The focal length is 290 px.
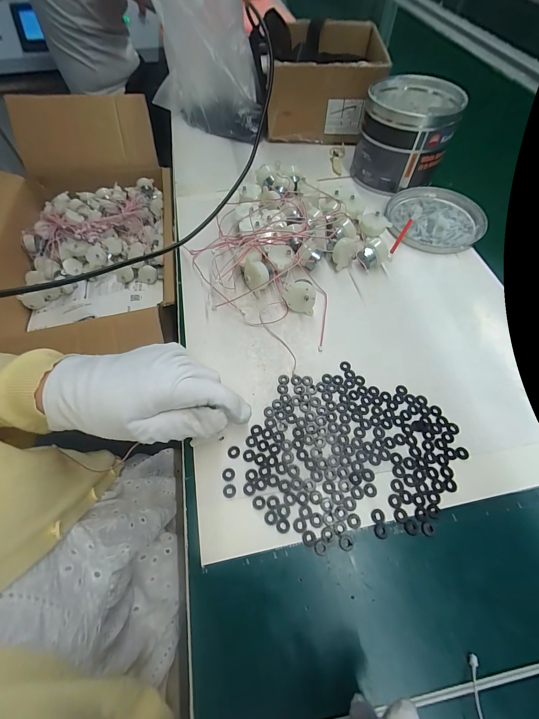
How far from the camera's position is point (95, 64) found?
34.45 inches

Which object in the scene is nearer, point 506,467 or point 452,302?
point 506,467

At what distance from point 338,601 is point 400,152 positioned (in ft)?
1.67

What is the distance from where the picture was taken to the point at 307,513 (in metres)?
0.23

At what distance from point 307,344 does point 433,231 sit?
0.26m

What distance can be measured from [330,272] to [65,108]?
0.65m

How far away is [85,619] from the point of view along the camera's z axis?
0.20 meters

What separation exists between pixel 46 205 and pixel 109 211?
0.13 meters

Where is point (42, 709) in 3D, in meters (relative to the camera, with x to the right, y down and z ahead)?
(-0.117, 0.179, 0.151)

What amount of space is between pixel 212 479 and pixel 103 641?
0.439 feet

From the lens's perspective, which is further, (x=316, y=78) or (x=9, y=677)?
(x=316, y=78)

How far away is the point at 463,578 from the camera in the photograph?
21.4cm

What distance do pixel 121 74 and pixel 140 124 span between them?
555mm

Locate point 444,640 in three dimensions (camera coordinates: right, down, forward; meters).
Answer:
(0.117, 0.188, 0.198)

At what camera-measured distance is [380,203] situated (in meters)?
0.43

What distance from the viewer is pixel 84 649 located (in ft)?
0.64

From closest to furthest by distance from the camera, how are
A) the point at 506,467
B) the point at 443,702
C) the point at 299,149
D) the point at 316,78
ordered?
the point at 443,702 → the point at 506,467 → the point at 316,78 → the point at 299,149

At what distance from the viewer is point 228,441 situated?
0.854 feet

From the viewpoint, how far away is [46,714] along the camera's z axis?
152 mm

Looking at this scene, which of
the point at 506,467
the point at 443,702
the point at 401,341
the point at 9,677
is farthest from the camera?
the point at 401,341

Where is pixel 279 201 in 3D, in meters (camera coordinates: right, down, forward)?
(0.013, -0.208, 0.388)

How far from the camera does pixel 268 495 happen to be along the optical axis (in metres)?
0.24

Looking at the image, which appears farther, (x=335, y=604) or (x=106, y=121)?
(x=106, y=121)
